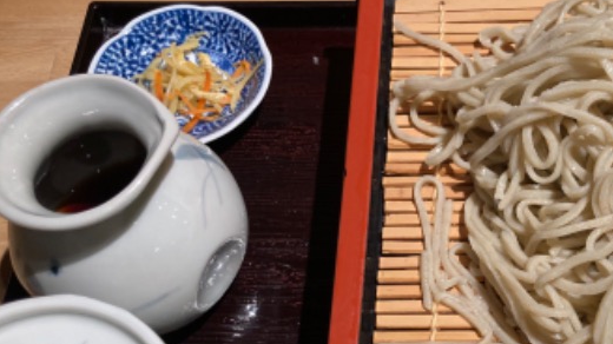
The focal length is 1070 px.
breadth of the blue and white small dish at (216, 45) = 7.3 centimeters
far object the dark dipping sauce vs the blue and white small dish at (216, 45) = The blue and white small dish
distance from camera to the white ceramic pitcher = 36.5 centimeters
object length the dark dipping sauce = 4.1 centimeters
